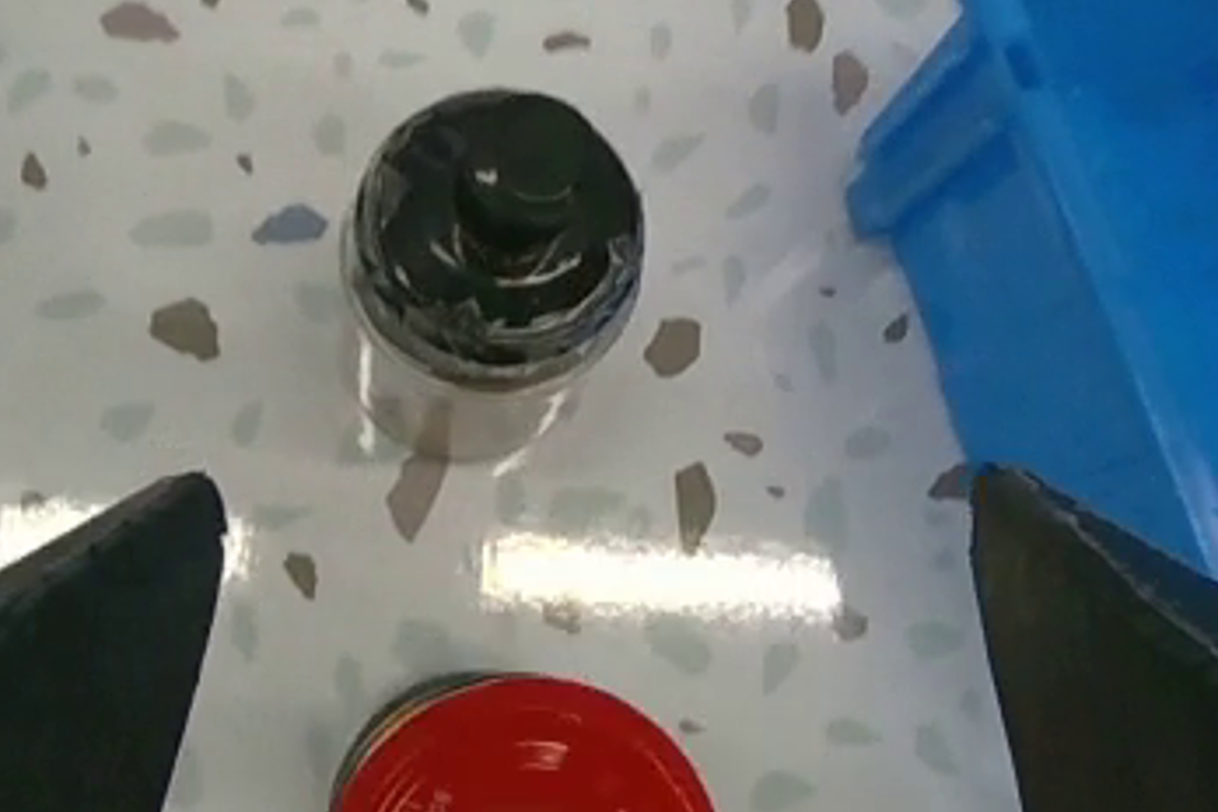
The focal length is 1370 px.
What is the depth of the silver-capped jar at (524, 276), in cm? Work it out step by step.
True span: about 5.9 cm
Opposite edges: (344, 276), (638, 276)
Apparent span = 638 - 344 = 294 px
Depth = focal length * true span / apparent span = 1370 * 5.9 / 294 = 27.5 cm
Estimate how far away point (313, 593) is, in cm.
34.6
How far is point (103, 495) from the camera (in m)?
0.342
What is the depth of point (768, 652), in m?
0.366
